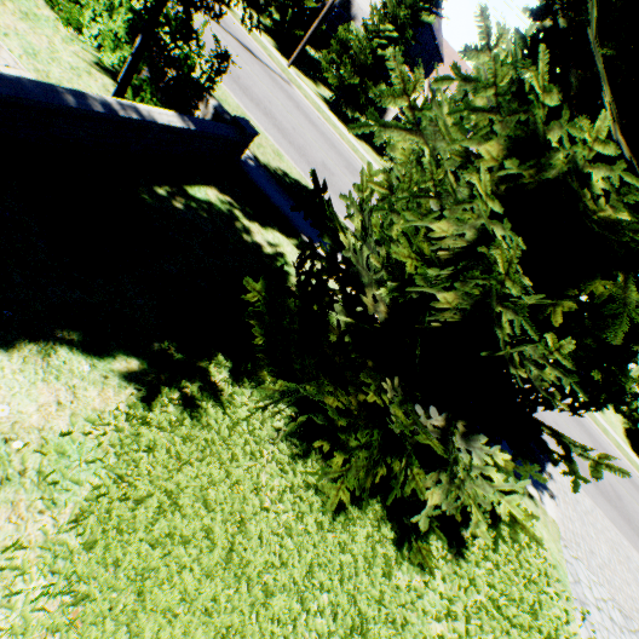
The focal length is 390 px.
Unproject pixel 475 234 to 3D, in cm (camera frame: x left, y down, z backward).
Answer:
(-138, -75, -340)

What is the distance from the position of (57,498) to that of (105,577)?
68 cm

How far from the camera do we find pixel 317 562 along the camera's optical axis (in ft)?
13.0

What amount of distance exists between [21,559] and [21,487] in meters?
0.48

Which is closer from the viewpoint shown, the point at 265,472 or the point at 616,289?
the point at 616,289

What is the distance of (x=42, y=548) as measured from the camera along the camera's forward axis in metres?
2.67

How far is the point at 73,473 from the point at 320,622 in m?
2.56

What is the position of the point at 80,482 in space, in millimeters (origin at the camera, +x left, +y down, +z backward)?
(1828, 1252, -3014)

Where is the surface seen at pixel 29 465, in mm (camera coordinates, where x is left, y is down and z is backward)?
(2133, 1079, -2912)

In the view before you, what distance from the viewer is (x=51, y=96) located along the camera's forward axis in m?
4.48

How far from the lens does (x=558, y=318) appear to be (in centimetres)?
286

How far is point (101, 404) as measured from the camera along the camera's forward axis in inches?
139

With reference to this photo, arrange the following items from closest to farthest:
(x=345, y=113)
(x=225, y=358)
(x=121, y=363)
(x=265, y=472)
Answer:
(x=121, y=363)
(x=265, y=472)
(x=225, y=358)
(x=345, y=113)

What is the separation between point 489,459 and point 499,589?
3264 mm

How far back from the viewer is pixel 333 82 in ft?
71.2

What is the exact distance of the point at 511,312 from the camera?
8.46 feet

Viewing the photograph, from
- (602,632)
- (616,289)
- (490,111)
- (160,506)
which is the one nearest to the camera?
(616,289)

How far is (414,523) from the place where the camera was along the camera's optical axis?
177 inches

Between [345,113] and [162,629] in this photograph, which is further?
[345,113]

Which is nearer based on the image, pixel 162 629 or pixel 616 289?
pixel 616 289

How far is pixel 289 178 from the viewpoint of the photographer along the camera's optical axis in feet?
34.4

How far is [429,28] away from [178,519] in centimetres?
4205

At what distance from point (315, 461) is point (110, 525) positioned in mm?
2408
